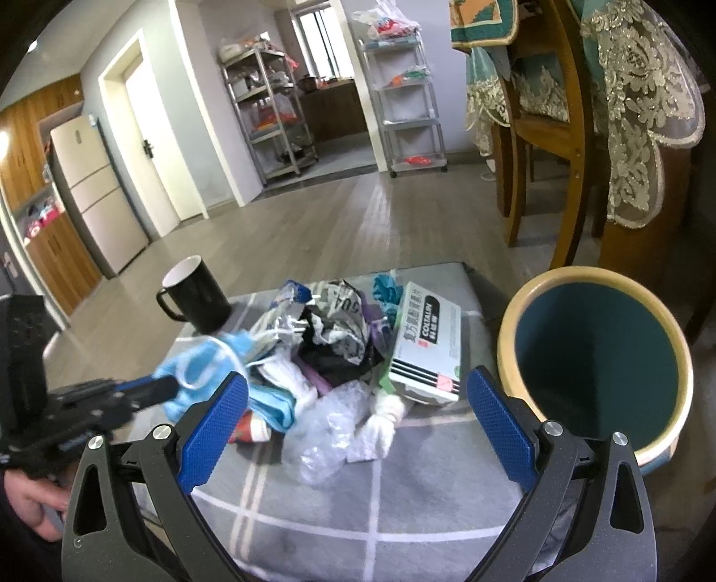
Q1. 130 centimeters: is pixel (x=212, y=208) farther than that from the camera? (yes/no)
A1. Yes

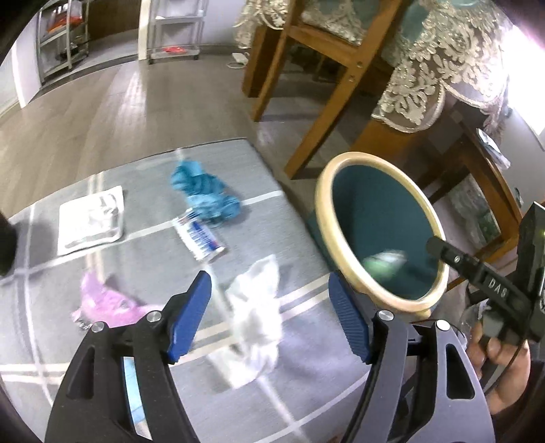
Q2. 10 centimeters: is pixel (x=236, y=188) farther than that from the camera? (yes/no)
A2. Yes

